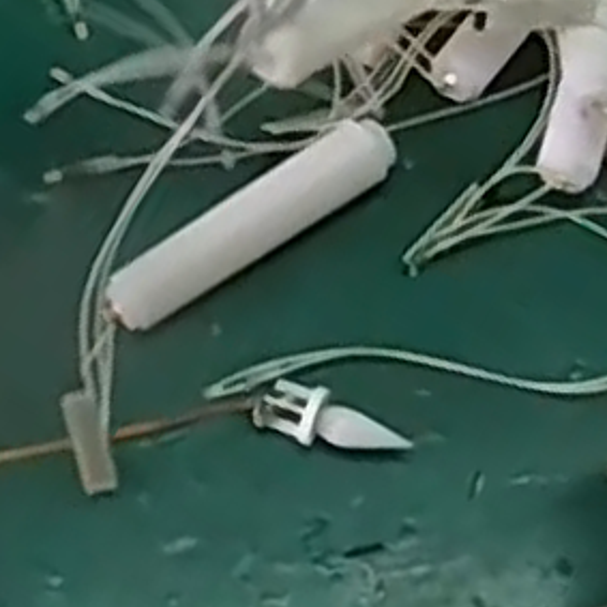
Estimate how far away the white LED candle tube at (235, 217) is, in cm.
39.4
